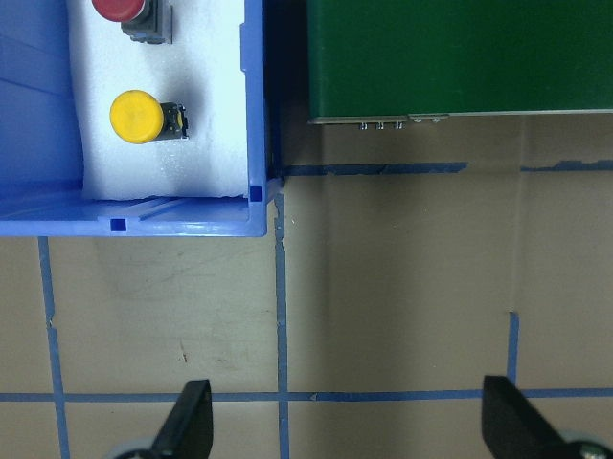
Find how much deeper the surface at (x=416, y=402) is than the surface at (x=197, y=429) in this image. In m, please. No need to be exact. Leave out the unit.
0.34

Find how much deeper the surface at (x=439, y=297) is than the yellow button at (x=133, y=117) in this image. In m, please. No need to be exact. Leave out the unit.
0.13

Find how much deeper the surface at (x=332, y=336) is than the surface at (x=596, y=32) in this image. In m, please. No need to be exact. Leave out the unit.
0.11

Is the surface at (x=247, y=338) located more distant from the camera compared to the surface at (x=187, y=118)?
yes

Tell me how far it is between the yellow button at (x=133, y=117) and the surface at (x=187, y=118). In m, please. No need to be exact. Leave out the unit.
0.08

